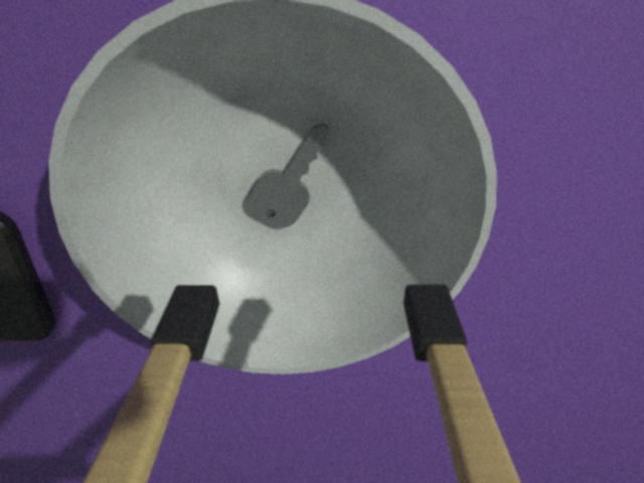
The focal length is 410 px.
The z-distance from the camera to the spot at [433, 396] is 0.253 m.
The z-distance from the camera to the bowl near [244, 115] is 0.147 m.
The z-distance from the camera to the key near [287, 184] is 0.159 m.
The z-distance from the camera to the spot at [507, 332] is 0.224 m.
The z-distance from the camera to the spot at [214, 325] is 0.167 m.
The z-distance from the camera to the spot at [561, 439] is 0.288 m.
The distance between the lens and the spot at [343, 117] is 0.148 m.
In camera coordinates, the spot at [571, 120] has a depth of 0.158 m.
